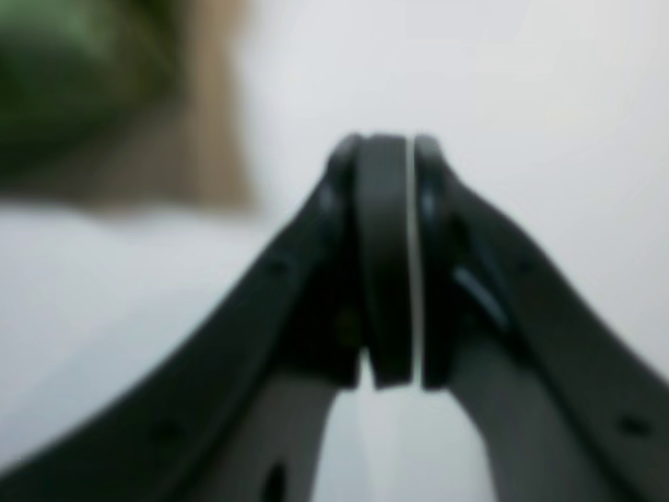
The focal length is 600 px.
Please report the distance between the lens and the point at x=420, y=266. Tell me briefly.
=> About 92 mm.
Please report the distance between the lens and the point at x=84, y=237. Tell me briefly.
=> About 161 mm.
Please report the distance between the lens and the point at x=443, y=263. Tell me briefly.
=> About 90 mm.
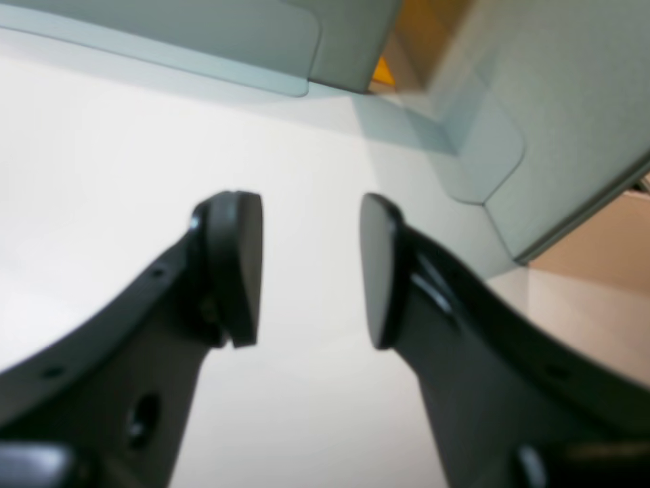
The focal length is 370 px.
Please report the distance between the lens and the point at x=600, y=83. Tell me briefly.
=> About 386 mm.
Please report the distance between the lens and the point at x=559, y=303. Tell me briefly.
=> About 462 mm.
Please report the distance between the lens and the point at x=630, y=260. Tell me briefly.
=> About 571 mm.
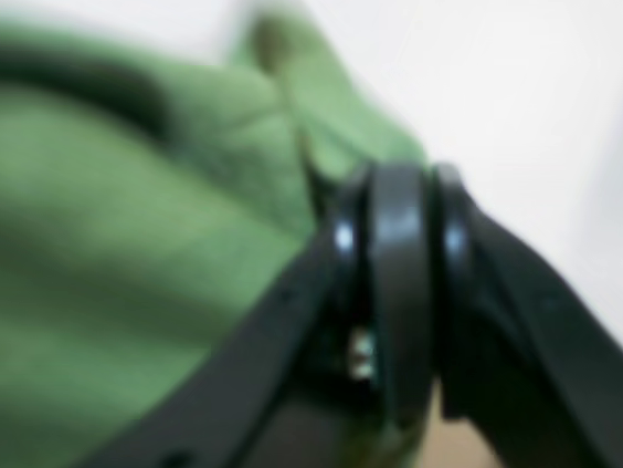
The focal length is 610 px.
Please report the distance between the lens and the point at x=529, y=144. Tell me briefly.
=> About 196 mm.
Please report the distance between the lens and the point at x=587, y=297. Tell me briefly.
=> About 205 mm.
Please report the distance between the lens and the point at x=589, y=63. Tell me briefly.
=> About 197 mm.
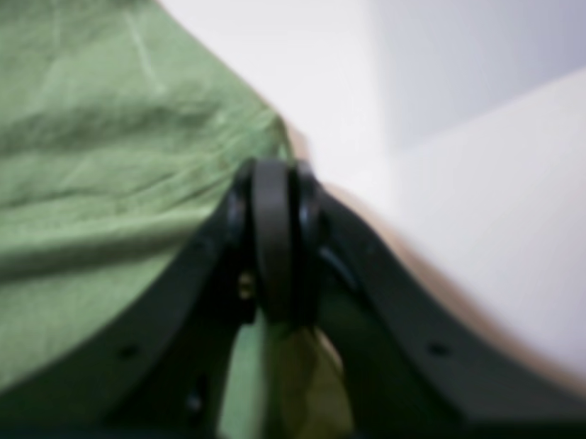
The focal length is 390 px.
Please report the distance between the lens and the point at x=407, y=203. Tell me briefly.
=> About 121 mm.
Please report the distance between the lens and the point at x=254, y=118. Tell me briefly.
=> About 117 mm.
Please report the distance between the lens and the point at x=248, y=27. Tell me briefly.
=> About 124 mm.
